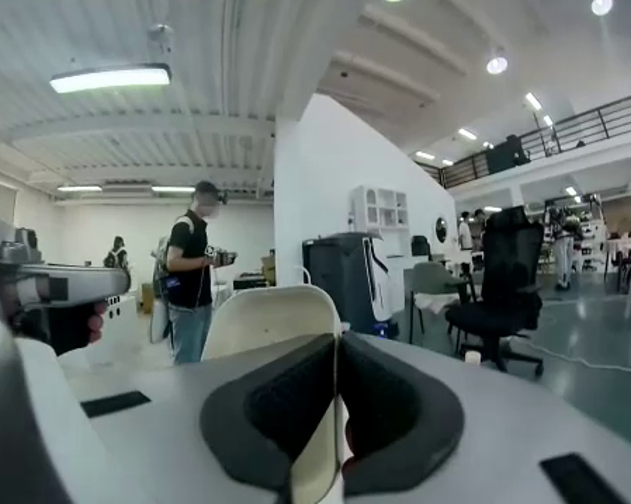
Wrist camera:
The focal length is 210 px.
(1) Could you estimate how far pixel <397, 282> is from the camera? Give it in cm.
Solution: 280.3
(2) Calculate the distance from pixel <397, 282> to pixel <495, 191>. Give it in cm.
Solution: 443.2
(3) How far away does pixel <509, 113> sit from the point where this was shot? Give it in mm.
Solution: 3646
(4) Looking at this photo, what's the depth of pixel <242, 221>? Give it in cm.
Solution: 482.1
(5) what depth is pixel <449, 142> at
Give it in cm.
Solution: 565.0
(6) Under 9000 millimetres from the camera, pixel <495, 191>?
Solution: Yes.
